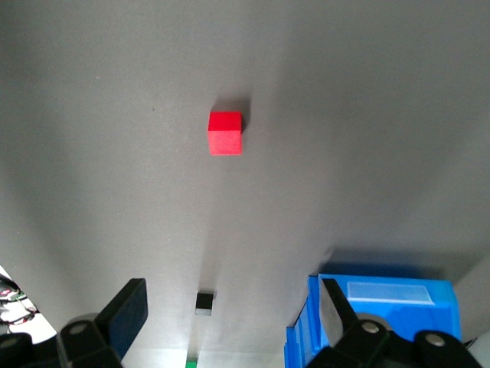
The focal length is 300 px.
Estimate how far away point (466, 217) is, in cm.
47.2
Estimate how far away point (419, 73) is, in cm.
31.2
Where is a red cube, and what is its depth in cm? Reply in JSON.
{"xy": [226, 133], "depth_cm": 31.5}
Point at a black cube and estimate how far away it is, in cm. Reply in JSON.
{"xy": [204, 301], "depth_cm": 63.9}
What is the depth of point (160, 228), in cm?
48.8
